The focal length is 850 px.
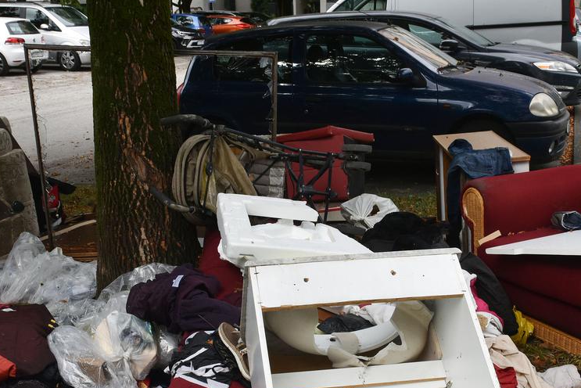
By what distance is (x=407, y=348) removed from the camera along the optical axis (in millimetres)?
3377

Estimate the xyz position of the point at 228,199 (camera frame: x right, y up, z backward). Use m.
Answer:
(-0.32, -0.03, -4.42)

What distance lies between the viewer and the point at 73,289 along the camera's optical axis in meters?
4.96

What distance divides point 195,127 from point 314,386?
7.95 ft

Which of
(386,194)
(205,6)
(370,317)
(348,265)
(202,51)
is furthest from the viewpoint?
(205,6)

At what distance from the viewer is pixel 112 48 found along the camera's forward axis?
182 inches

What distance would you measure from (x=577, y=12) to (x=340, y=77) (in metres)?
18.6

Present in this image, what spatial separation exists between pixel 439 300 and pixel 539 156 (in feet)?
17.8

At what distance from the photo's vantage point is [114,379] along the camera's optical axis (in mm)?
3786

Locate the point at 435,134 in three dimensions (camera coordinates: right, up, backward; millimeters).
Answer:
(1367, 548, -8028)

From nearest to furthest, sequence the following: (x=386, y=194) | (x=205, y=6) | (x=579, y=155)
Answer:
(x=386, y=194) → (x=579, y=155) → (x=205, y=6)

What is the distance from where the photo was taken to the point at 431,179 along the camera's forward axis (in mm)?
9014

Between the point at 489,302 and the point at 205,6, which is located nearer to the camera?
the point at 489,302

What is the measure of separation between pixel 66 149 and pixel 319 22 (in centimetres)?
422

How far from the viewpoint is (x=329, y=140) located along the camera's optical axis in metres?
6.48

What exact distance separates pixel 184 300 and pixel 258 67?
196 inches

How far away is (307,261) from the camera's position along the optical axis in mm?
3043

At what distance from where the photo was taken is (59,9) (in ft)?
78.1

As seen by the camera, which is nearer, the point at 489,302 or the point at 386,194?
the point at 489,302

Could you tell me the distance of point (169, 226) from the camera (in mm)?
4902

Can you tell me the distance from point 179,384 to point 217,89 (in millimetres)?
5690

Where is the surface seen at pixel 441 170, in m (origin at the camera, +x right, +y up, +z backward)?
(1.19, 0.18, -6.73)

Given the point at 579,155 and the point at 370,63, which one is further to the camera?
the point at 579,155
